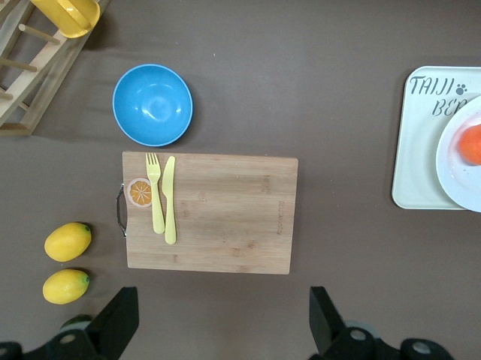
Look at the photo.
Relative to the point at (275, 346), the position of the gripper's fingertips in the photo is higher.
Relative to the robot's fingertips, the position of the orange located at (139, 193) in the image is higher.
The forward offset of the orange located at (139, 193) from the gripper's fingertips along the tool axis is 391 millimeters.
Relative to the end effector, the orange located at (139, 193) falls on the left.
